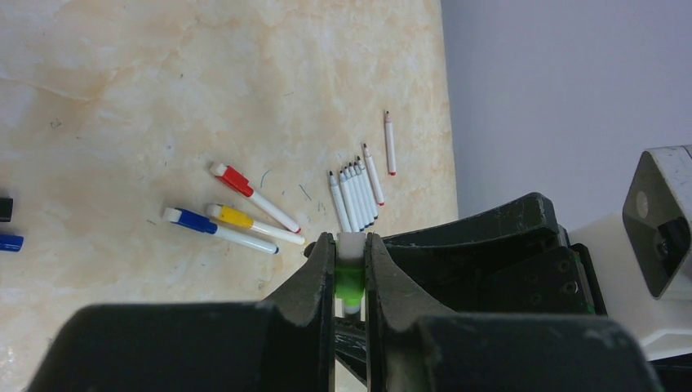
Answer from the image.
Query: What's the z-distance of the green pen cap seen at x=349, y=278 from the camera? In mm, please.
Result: The camera sees the green pen cap seen at x=349, y=278 at a depth of 132 mm.
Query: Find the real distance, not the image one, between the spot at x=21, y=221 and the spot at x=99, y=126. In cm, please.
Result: The 3D distance between the spot at x=21, y=221 and the spot at x=99, y=126 comes to 6.9 cm.
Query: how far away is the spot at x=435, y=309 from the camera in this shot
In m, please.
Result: In camera coordinates, the spot at x=435, y=309 has a depth of 0.075 m.
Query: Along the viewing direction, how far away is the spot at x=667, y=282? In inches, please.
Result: The spot at x=667, y=282 is at a depth of 4.7 in.
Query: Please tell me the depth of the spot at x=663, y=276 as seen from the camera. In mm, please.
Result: From the viewpoint of this photo, the spot at x=663, y=276 is 121 mm away.
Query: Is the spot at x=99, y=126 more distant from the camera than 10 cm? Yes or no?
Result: Yes.
